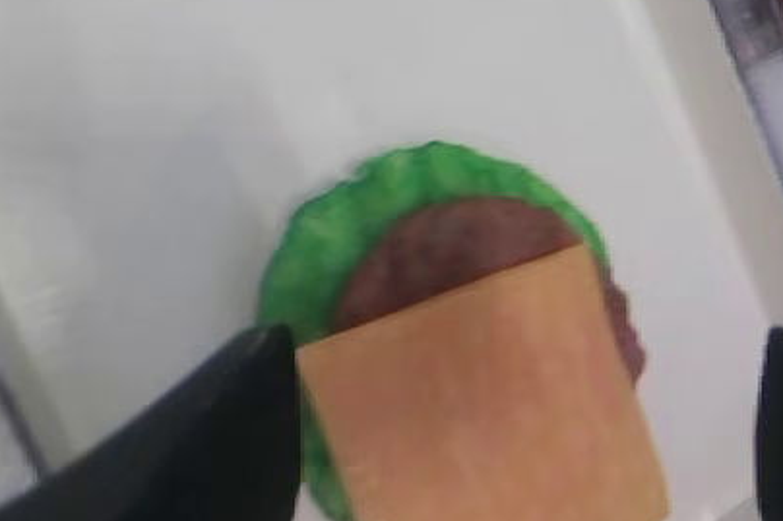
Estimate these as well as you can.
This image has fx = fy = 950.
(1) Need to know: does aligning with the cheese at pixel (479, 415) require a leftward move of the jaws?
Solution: yes
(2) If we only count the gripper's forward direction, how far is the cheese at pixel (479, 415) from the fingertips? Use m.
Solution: about 0.095 m
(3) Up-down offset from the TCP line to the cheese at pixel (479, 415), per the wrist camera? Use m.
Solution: down: 0.081 m
